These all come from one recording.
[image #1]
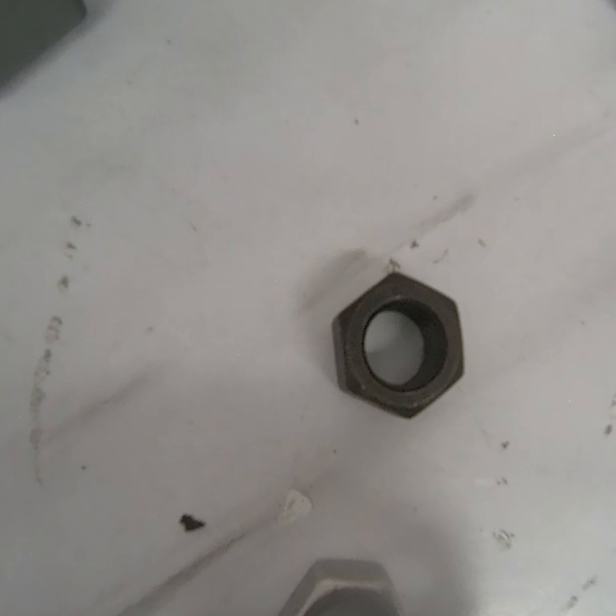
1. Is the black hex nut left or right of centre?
right
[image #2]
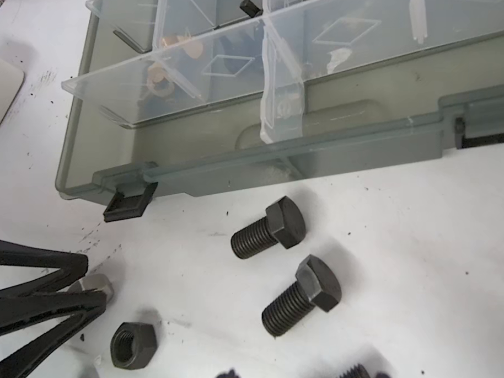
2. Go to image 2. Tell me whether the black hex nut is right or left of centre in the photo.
left
